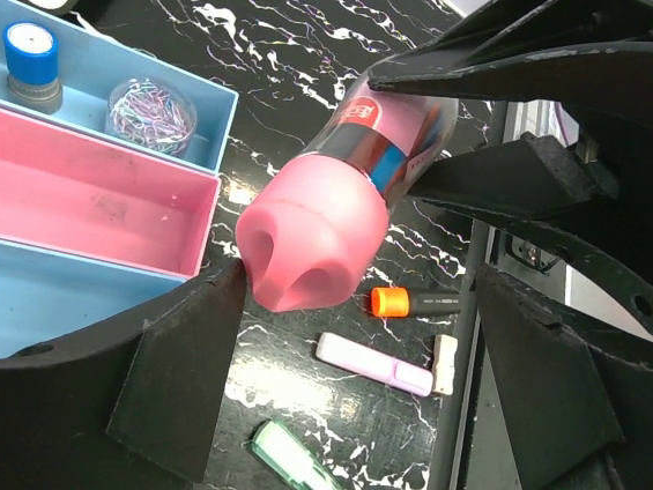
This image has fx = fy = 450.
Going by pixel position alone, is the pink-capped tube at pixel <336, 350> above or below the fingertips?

The pink-capped tube at pixel <336, 350> appears below the fingertips in the picture.

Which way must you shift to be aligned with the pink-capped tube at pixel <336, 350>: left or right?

left

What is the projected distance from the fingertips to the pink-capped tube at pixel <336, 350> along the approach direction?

About 3.1 in along the axis.

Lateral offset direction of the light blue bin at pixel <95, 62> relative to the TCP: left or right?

Confirmed: left.

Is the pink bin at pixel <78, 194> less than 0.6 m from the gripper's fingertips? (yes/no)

yes

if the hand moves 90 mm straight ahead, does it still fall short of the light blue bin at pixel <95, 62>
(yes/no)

yes

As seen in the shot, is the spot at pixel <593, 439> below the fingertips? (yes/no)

Yes.

